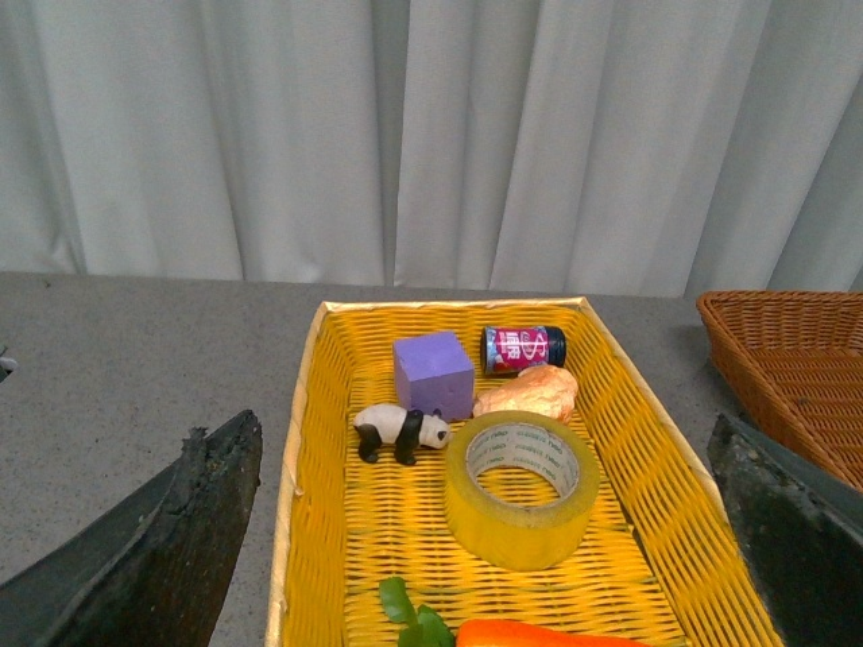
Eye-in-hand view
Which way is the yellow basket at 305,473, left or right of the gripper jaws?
Left.
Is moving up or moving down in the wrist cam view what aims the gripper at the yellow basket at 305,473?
Down.
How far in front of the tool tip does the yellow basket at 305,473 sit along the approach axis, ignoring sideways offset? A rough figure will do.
19 centimeters.
